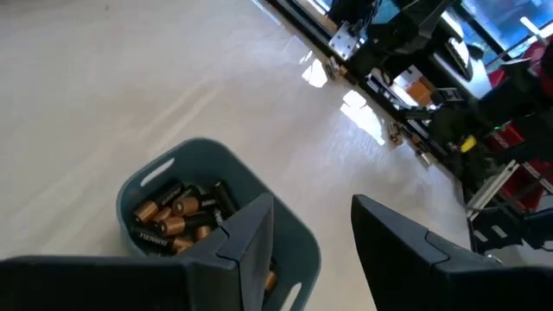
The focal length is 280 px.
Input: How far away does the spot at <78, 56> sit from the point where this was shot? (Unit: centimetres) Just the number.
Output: 27.3
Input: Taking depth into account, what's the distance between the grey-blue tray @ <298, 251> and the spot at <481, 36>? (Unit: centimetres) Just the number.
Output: 316.4
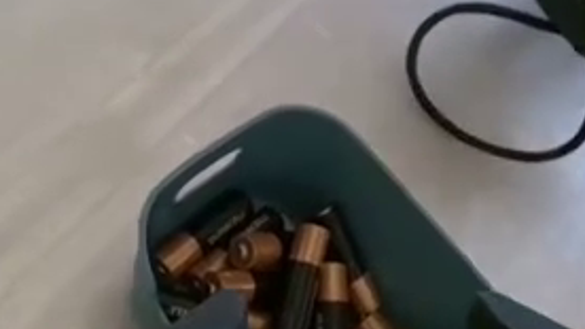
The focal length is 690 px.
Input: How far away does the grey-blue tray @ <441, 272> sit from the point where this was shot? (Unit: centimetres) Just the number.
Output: 26.8
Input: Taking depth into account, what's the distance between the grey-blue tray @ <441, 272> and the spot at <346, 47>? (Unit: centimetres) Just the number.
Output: 15.7
